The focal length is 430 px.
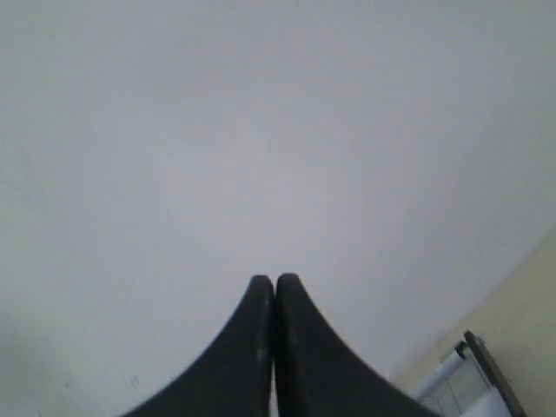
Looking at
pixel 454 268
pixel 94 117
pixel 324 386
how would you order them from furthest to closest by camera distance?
pixel 94 117 → pixel 454 268 → pixel 324 386

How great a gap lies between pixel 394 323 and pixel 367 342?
54 mm

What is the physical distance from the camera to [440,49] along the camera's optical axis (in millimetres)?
596

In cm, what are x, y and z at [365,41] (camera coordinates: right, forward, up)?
(12.6, 61.1, 21.2)

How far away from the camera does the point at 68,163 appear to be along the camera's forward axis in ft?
2.35

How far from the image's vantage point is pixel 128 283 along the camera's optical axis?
73.0cm

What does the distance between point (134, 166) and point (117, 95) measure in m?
0.11

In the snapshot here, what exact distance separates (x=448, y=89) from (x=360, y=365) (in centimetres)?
60.0

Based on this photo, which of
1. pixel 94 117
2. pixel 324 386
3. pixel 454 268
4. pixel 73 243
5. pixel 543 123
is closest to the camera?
pixel 324 386

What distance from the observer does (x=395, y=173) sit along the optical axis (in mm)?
635

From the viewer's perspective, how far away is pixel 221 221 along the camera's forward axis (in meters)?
0.69

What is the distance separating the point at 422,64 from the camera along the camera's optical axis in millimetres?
604

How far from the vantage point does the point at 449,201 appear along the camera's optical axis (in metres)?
0.63

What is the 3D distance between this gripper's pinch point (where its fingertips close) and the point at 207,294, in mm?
622

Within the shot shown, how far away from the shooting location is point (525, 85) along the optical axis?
1.922ft

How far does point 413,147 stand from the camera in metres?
0.62

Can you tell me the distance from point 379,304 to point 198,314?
29.9cm

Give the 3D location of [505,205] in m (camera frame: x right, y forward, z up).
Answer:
(0.326, 0.616, -0.021)

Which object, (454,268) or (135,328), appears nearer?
(454,268)

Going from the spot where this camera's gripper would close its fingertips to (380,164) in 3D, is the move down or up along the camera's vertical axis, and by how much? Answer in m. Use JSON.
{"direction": "up", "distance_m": 0.071}

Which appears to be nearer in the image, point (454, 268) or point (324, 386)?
point (324, 386)

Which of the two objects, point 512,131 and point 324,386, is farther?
point 512,131

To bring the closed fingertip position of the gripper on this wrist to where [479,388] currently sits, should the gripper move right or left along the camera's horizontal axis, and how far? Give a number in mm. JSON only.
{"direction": "right", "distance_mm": 210}

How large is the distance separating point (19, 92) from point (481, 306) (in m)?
0.79

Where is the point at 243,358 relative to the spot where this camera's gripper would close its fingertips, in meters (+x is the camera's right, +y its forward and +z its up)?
(-0.005, -0.044, 0.002)

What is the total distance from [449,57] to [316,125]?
20.4 centimetres

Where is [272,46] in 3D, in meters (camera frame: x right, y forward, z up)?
(-0.006, 0.629, 0.211)
